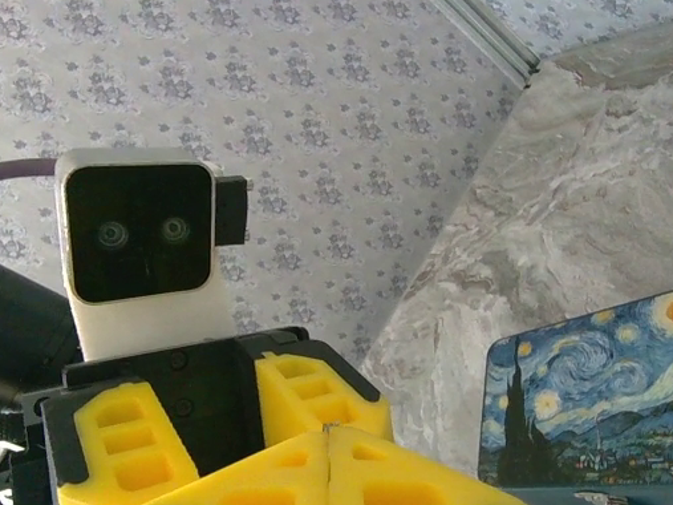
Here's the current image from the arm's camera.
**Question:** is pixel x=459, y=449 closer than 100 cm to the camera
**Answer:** yes

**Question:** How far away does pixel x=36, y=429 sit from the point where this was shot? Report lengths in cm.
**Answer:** Approximately 14.8 cm.

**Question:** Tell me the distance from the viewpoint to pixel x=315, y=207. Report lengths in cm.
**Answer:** The camera is 77.8 cm from pixel x=315, y=207.

